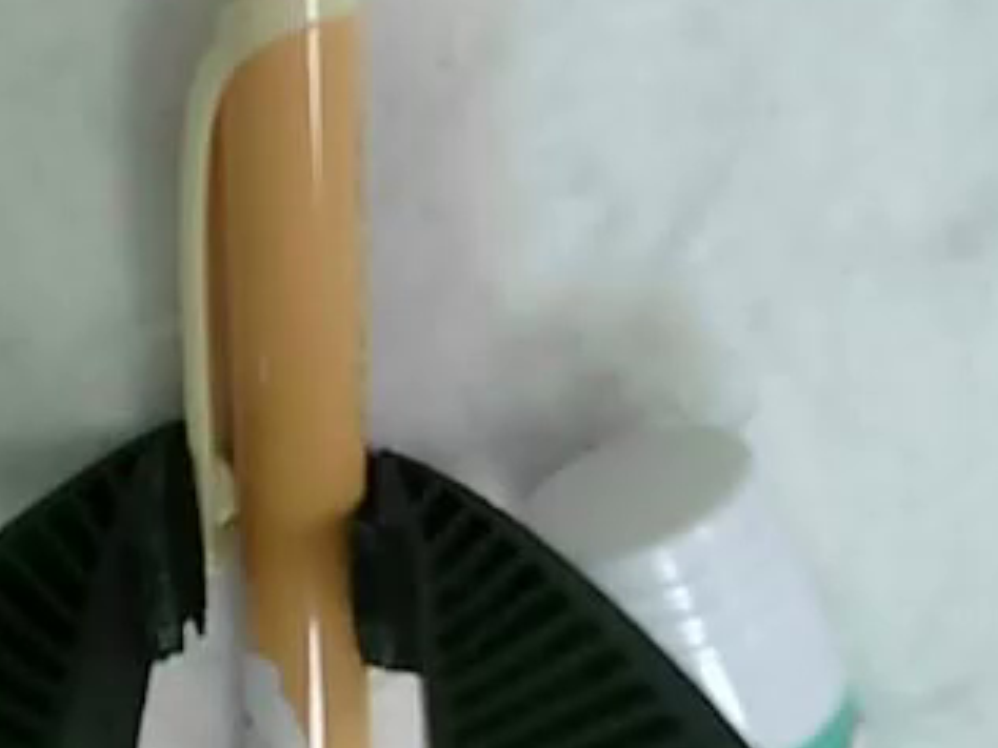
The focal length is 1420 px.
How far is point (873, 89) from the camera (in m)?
0.126
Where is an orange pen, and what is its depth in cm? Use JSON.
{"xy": [292, 250], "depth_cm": 12.0}
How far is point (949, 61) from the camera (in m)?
0.126
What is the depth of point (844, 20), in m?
0.124
